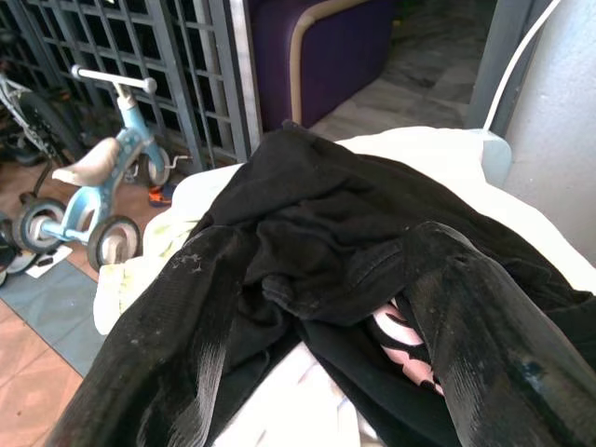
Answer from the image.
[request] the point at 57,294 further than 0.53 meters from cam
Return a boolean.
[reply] True
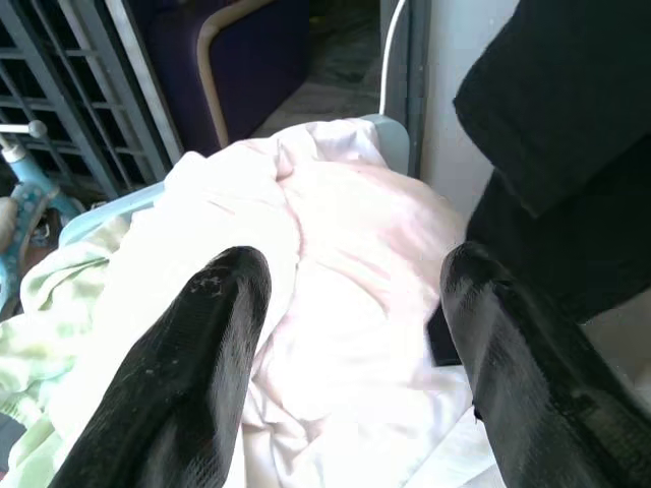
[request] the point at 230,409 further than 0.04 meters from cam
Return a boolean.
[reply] True
